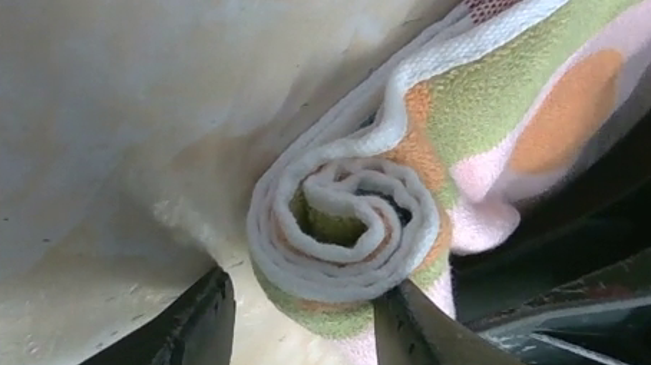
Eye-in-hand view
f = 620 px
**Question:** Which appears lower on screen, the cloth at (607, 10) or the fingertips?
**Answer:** The fingertips.

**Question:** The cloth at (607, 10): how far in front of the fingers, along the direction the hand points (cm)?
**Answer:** Approx. 5.5 cm.

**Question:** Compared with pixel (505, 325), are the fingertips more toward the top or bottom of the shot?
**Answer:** Top.

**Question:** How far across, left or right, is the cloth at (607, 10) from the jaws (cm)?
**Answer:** 7.8 cm right.

